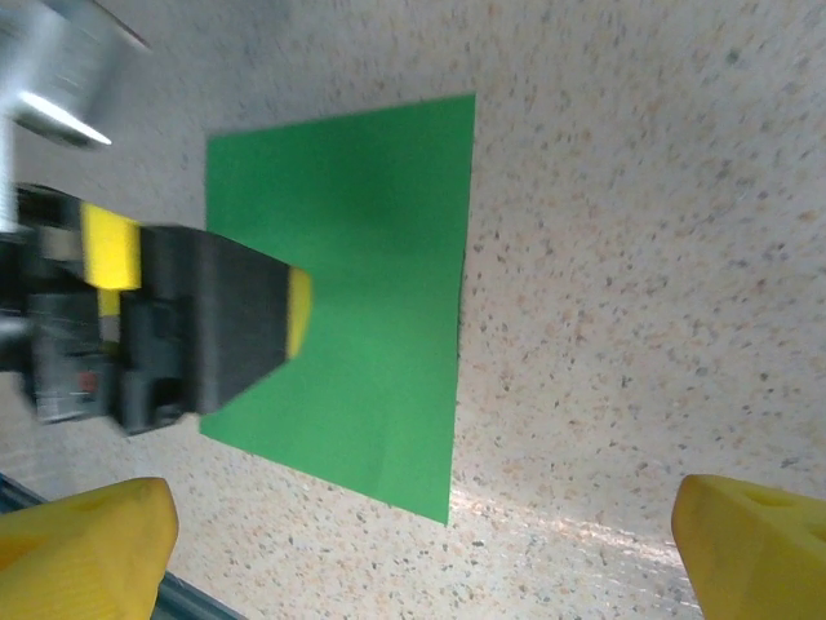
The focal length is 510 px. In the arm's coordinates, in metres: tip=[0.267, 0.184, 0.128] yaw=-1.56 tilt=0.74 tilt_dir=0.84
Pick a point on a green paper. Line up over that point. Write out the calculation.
Green paper: pixel (356, 199)
Spot straight below the gripper: (597, 406)
Gap right in the picture: about -0.117 m
Gap up in the picture: about 0.096 m
Picture right, in the arm's axes = (cos(yaw), sin(yaw)) = (cos(-1.56), sin(-1.56)) = (0.011, -1.000)
Picture up, in the arm's axes = (-sin(yaw), cos(yaw)) = (1.000, 0.011)
Move = gap right * picture right + gap up * picture up = -0.117 * (0.011, -1.000) + 0.096 * (1.000, 0.011) = (0.095, 0.118) m
Target = tip + move = (0.267, 0.184) + (0.095, 0.118) = (0.362, 0.302) m
Distance to move = sqrt(0.095^2 + 0.118^2) = 0.151 m
Already lined up (within 0.02 m)? 0.151 >= 0.02, so no
